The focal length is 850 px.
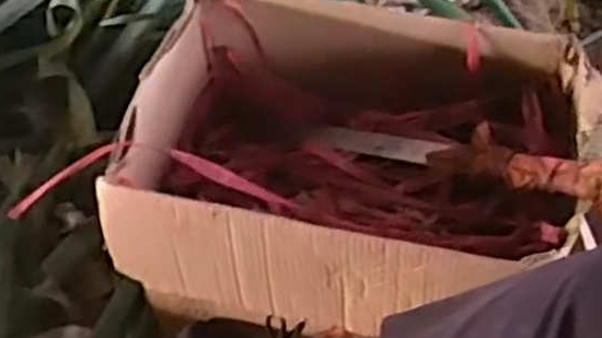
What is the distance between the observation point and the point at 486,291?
63.3 centimetres

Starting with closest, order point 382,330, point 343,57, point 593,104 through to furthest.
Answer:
point 382,330
point 593,104
point 343,57

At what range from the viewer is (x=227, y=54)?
3.222ft

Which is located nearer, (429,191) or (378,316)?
(378,316)

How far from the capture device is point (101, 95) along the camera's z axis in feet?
3.40

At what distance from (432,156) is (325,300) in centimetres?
18.3

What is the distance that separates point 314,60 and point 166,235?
0.29 metres

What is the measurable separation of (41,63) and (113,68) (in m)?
0.09

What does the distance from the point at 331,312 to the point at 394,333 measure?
0.09 meters

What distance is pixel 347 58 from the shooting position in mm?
938

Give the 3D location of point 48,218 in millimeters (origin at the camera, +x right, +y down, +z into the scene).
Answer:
(-303, 59, 1060)

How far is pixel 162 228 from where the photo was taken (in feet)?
2.49

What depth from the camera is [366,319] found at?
2.520 ft

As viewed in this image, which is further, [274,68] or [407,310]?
[274,68]

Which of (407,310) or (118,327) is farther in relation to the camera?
(118,327)

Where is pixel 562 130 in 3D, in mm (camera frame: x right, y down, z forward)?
(269, -39, 856)

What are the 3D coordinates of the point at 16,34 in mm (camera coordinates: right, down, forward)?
(-323, -154, 1003)

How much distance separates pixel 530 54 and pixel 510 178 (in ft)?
0.55

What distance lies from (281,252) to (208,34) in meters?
0.34

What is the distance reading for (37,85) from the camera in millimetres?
1073

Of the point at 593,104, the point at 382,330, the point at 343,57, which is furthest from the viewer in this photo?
the point at 343,57

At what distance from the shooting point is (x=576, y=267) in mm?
541

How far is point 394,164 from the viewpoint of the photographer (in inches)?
35.30
